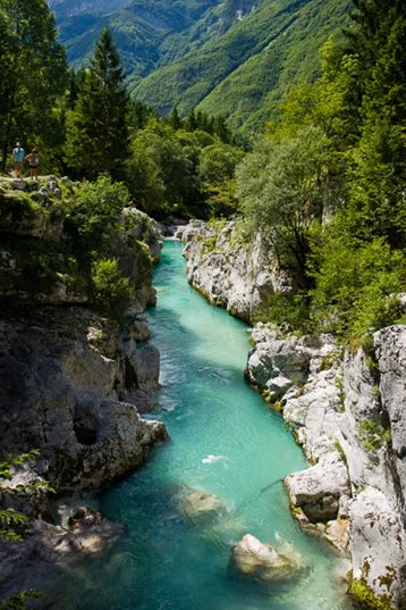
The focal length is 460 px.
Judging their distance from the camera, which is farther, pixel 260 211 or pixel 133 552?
pixel 260 211

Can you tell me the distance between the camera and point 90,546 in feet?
37.8

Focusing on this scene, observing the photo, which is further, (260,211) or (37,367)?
(260,211)

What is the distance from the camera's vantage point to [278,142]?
30260 mm

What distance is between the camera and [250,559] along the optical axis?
38.4 ft

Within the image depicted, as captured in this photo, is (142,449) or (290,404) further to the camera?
(290,404)

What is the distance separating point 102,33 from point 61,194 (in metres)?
32.8

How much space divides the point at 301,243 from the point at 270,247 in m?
2.06

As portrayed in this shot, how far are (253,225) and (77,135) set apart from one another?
27.2 metres

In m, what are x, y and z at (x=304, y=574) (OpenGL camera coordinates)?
(2.40, -6.34, -11.42)

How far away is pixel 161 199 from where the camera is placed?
215 ft

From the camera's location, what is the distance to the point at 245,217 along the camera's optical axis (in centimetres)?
2823

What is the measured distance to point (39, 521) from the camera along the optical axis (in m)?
11.3

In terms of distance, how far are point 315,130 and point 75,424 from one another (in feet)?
67.6

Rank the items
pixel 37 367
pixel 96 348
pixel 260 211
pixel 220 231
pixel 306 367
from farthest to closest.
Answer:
1. pixel 220 231
2. pixel 260 211
3. pixel 306 367
4. pixel 96 348
5. pixel 37 367

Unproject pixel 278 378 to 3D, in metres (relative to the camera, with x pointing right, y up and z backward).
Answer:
(3.24, -3.13, -20.14)

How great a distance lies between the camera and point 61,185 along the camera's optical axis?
22426 millimetres

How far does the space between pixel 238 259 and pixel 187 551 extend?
74.0 feet

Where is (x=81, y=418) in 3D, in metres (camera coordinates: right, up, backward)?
(-3.81, -3.52, -14.65)

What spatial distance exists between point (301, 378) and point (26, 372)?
37.8ft

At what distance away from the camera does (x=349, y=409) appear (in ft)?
43.8

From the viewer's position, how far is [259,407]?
65.3 ft

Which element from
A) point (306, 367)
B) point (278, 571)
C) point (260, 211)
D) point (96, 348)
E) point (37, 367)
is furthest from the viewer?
point (260, 211)
